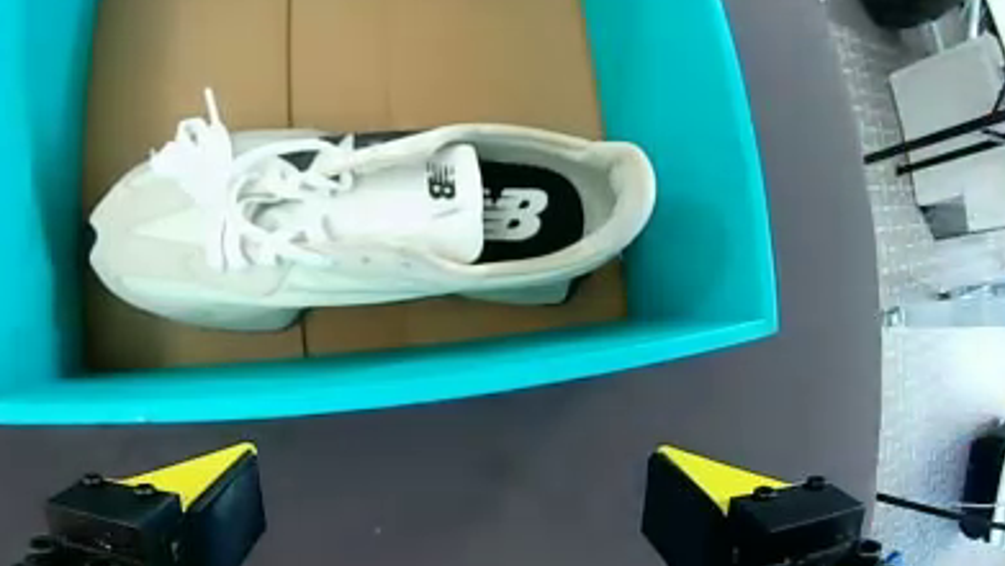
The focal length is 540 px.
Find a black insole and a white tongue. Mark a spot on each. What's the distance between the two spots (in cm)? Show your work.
Black insole: at (533, 207), depth ≈ 27.5 cm
White tongue: at (425, 204), depth ≈ 22.6 cm
Offset across the image ≈ 5.2 cm
Depth offset = 27.5 − 22.6 = 4.9 cm
Total distance = √(offset across the image² + depth offset²) = √(5.2² + 4.9²) = 7.1 cm
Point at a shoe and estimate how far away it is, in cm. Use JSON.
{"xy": [242, 230], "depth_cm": 22.2}
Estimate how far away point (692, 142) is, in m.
0.27
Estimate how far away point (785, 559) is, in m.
0.06
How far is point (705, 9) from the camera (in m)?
0.24
